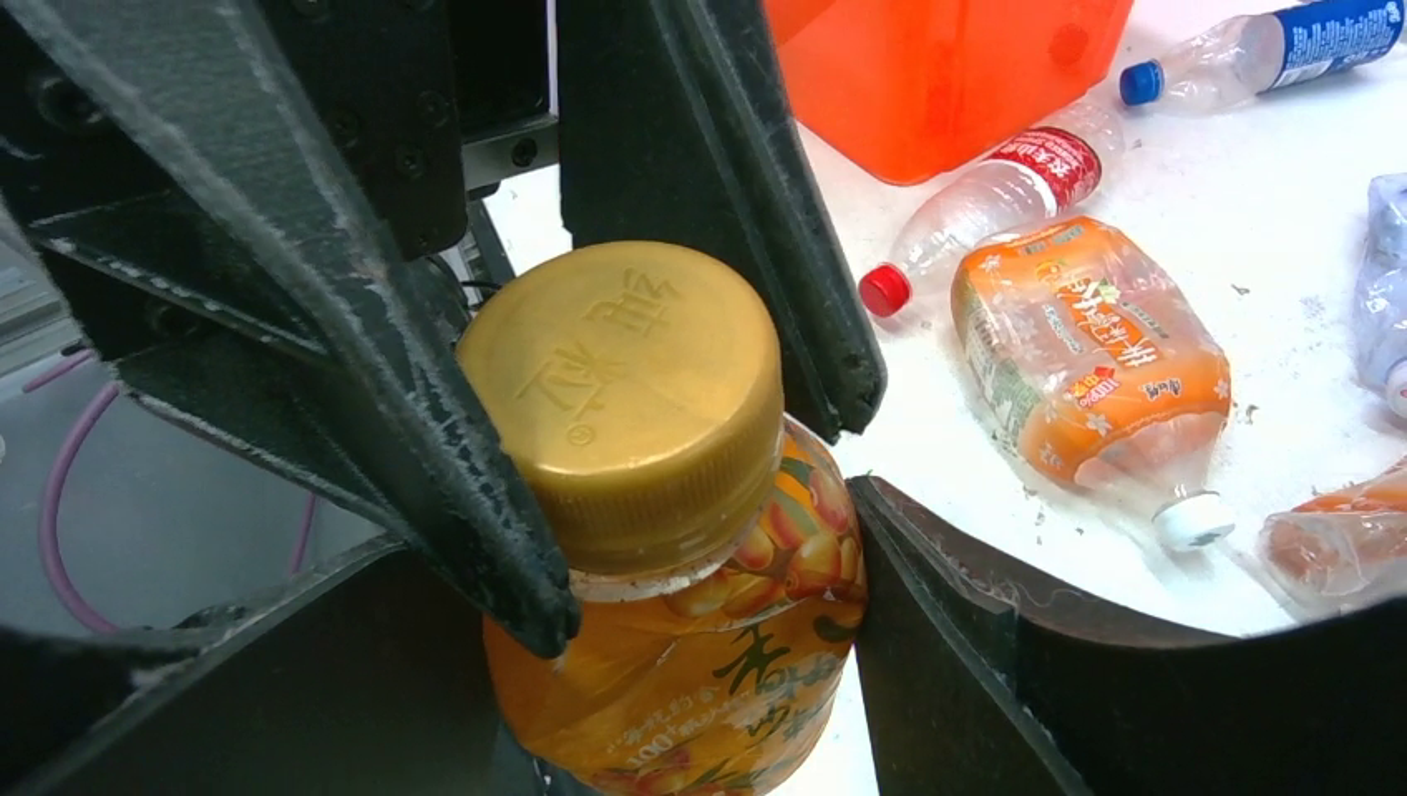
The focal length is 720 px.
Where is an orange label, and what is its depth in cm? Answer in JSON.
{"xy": [676, 705], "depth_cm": 10.1}
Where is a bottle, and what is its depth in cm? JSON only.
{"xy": [618, 349], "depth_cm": 8.0}
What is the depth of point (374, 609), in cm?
8.0
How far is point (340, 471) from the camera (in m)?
0.087
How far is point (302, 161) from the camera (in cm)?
6.4
